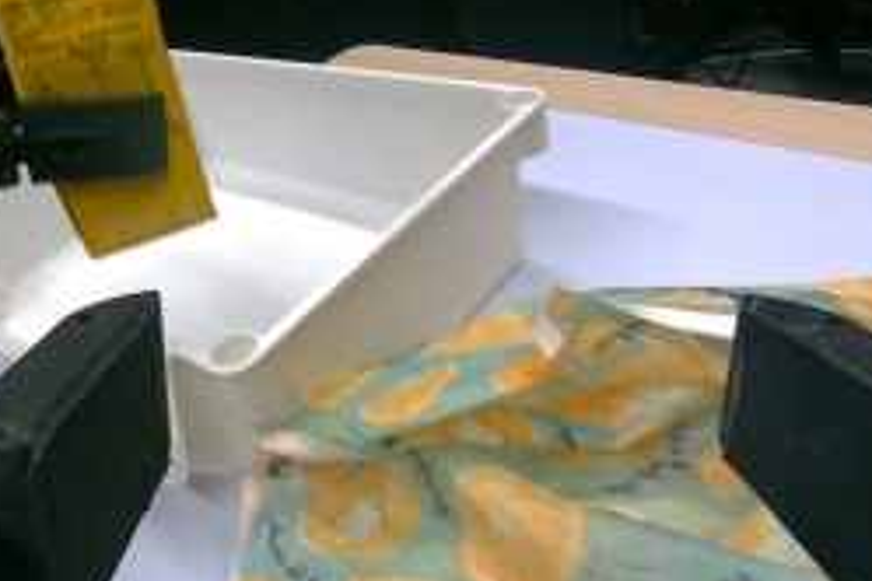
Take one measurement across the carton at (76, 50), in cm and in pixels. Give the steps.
Real size ~ 4.1 cm
Edges: (11, 72), (157, 23)
Size in the image = sqrt((157 - 11)**2 + (72 - 23)**2) = 154 px
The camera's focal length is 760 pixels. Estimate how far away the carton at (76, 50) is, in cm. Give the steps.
Depth = focal length * real size / size in the image = 760 * 4.1 / 154 = 20.2 cm
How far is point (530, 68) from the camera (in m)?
0.571
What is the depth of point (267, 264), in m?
0.418
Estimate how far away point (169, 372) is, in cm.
24.6
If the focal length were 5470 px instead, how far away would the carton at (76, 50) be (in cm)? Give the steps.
Depth = focal length * real size / size in the image = 5470 * 4.1 / 154 = 145.6 cm
